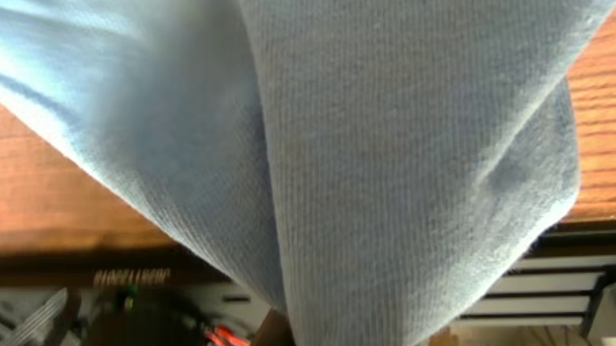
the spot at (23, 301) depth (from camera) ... 262 mm
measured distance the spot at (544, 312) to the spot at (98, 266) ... 237 mm
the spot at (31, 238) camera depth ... 263 mm
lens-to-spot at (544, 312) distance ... 221 mm
